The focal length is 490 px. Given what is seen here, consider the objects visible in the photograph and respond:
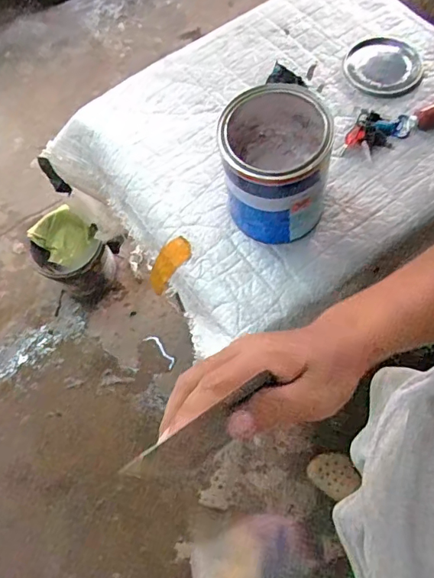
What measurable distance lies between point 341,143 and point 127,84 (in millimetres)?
455

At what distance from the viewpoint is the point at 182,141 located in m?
0.946

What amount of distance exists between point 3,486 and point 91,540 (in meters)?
0.311

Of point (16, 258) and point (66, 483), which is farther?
point (16, 258)

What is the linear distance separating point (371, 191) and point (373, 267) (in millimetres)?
145

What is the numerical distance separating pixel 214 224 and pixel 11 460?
1.096 meters

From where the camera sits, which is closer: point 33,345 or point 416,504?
point 416,504

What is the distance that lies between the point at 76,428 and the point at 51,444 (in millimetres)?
87

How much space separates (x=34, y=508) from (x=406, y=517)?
1361mm

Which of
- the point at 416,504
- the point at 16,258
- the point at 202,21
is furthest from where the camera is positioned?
the point at 202,21

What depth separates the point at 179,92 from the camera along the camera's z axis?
0.981m

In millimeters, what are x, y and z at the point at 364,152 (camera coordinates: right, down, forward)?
(266, -248, 875)

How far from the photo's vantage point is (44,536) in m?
1.432

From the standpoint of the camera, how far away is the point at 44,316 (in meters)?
1.712

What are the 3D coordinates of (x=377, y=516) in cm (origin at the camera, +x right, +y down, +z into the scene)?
(13.9, 19.7, 43.2)

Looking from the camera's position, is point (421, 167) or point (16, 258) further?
point (16, 258)

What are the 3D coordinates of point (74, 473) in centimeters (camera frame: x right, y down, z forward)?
(-42.8, 55.4, 149.3)

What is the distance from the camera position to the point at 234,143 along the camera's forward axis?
2.650ft

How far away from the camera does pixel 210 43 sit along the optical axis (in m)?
1.027

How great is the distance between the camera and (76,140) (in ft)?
3.443

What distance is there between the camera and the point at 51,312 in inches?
67.38

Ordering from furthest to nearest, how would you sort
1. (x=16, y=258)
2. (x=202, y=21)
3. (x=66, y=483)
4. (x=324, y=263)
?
(x=202, y=21), (x=16, y=258), (x=66, y=483), (x=324, y=263)

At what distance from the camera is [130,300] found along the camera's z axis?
1.658m
